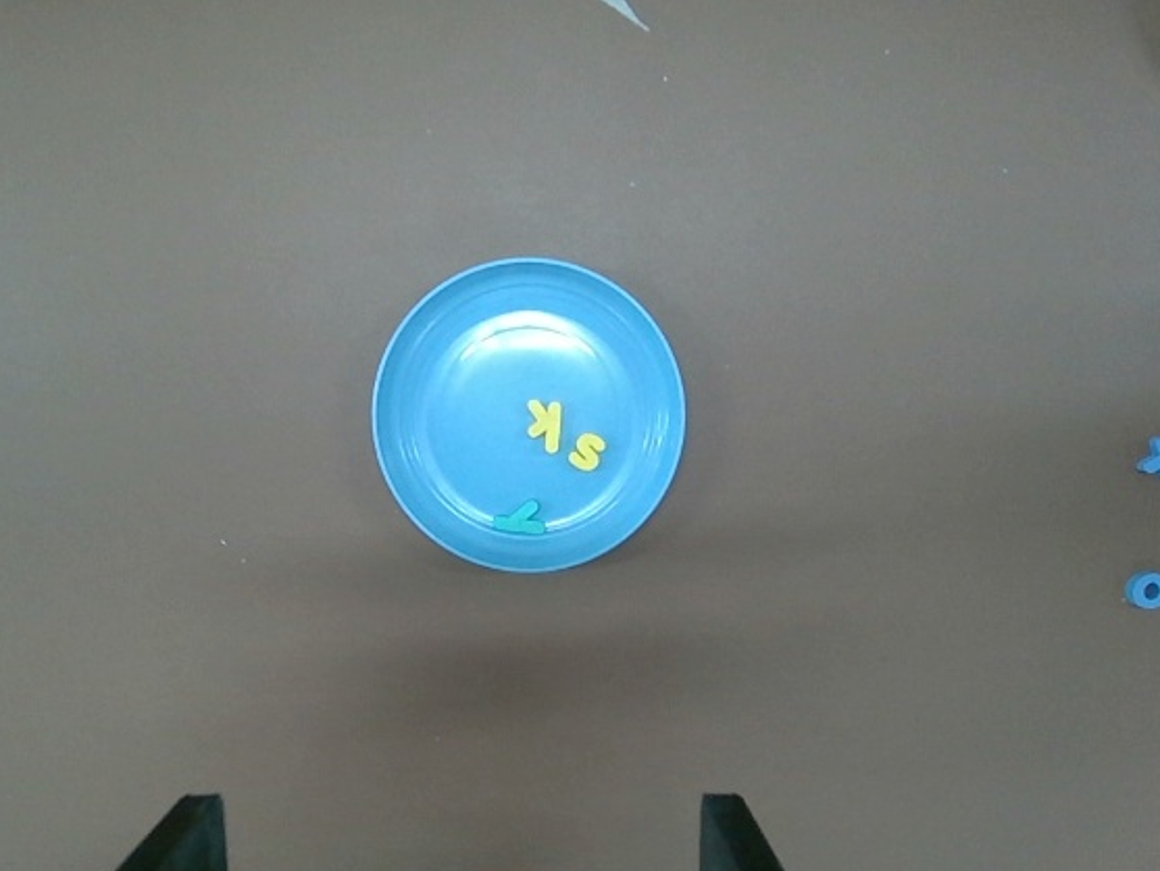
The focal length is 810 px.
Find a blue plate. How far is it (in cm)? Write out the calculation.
Pixel: (525, 403)
Endpoints: (528, 259), (528, 571)
Size in the image = 571 - 259 = 312 px
True size ≈ 19.7 cm
Depth = focal length × true size / size in the image = 810 × 19.7 / 312 = 51.1 cm
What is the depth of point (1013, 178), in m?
0.50
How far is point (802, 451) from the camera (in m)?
0.53
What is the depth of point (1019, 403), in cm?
52.1
